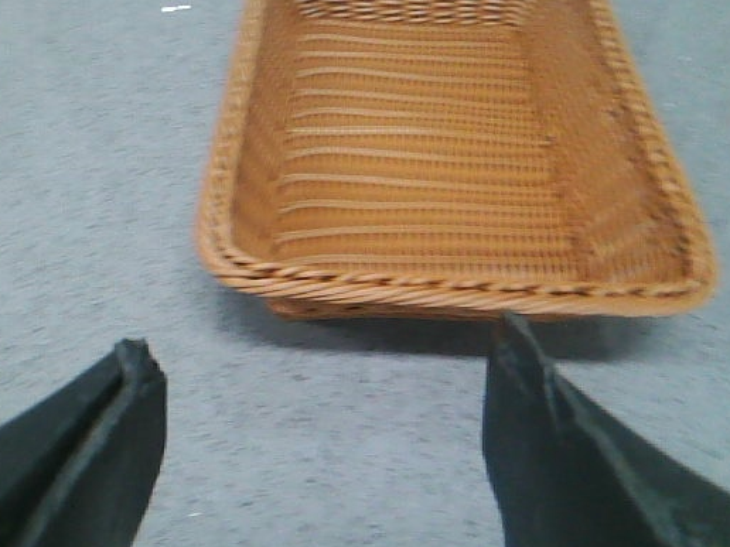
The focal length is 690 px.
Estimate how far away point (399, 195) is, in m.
0.410
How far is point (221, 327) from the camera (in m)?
0.356
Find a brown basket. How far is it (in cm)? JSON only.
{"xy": [440, 146], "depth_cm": 44.2}
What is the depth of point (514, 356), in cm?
10.6
